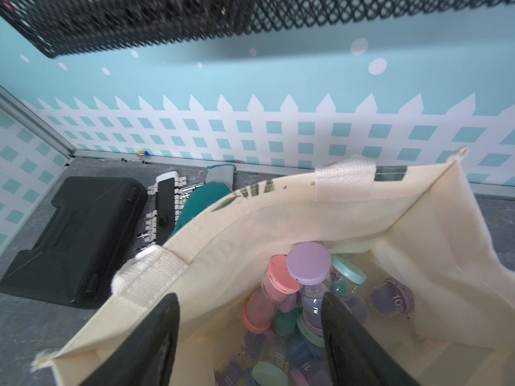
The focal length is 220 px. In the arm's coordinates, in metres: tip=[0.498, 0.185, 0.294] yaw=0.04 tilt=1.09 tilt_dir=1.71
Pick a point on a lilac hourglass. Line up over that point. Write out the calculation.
Lilac hourglass: pixel (308, 264)
Where the gripper would land: (284, 340)
Gap right in the image ≈ 0.036 m
Gap up in the image ≈ 0.054 m
Image right, in the arm's axes = (cos(yaw), sin(yaw)) = (cos(0.04), sin(0.04)) = (0.999, 0.040)
Image up, in the arm's axes = (-sin(yaw), cos(yaw)) = (-0.040, 0.999)
Move = gap right · image right + gap up · image up = 0.036 · (0.999, 0.040) + 0.054 · (-0.040, 0.999) = (0.034, 0.055) m
New position = tip + move = (0.498, 0.185) + (0.034, 0.055) = (0.532, 0.240) m
Length of the move = √(0.034² + 0.055²) = 0.065 m
Lined up before the move (within 0.02 m)? 0.065 ≥ 0.02, so no
